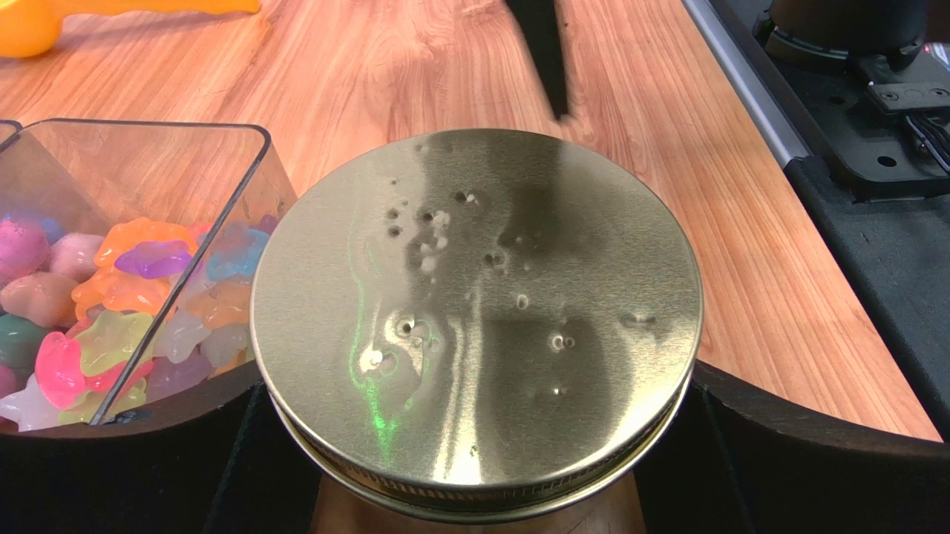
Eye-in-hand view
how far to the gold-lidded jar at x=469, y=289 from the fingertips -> It measures 3 inches.
